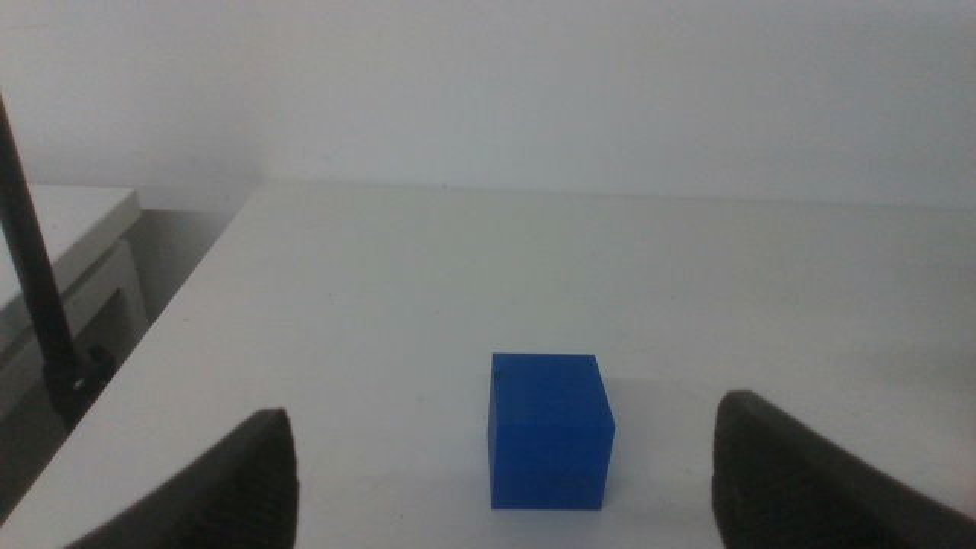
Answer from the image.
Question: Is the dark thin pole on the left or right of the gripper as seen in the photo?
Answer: left

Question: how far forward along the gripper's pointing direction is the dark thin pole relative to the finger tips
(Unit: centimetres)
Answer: 30.2cm

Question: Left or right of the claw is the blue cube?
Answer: right

